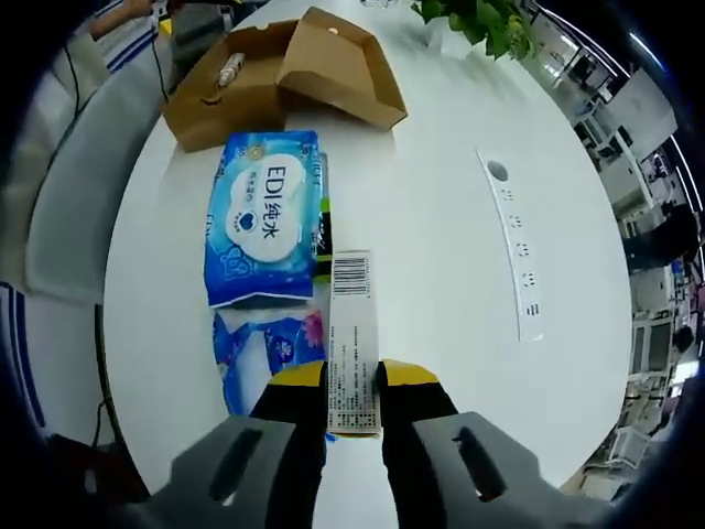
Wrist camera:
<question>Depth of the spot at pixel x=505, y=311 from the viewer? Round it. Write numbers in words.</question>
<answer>nine inches</answer>
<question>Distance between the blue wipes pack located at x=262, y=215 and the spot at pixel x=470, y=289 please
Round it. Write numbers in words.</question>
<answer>nine inches</answer>
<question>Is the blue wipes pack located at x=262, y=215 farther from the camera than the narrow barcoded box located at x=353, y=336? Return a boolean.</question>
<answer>true</answer>
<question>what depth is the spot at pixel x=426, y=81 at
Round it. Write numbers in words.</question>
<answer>thirteen inches</answer>
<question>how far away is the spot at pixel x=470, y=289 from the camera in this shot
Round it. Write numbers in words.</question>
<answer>nine inches</answer>
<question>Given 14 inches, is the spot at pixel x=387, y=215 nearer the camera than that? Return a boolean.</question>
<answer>true</answer>
